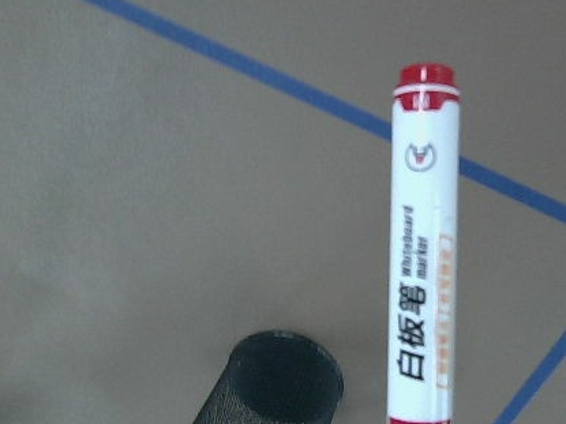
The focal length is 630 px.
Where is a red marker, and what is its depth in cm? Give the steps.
Position in the image: (426, 123)
Endpoints: (389, 312), (453, 313)
Span in the image = √((453 - 389)² + (313 - 312)²) = 64 px
True span ≈ 1.2 cm
Depth = focal length · true span / span in the image = 630 · 1.2 / 64 = 11.8 cm
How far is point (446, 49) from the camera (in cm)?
32.1
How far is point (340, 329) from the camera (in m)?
0.418
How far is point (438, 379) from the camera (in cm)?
11.9
